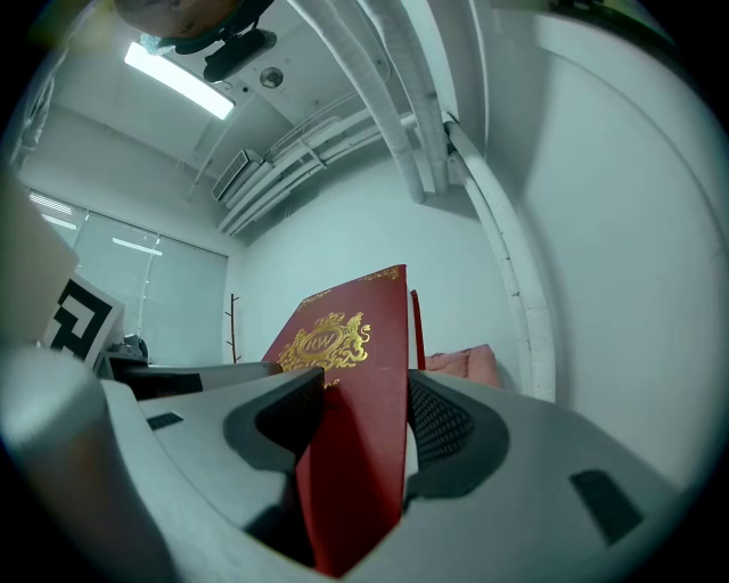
**Question:** Depth ordering question: point (401, 227) in front of point (235, 301) relative to the camera? Yes or no?
**Answer:** Yes

**Question:** Depth ordering question: point (464, 277) in front of point (383, 410) relative to the camera? Yes or no?
**Answer:** No

**Question:** Depth ordering question: point (435, 233) in front of point (484, 388) relative to the camera? Yes or no?
**Answer:** No

**Question:** In this picture, how far from the camera is point (523, 313) (mm)?
**Answer:** 531

**Question:** What is the Euclidean distance between point (235, 301) and point (523, 313) (mm)?
**Answer:** 2974

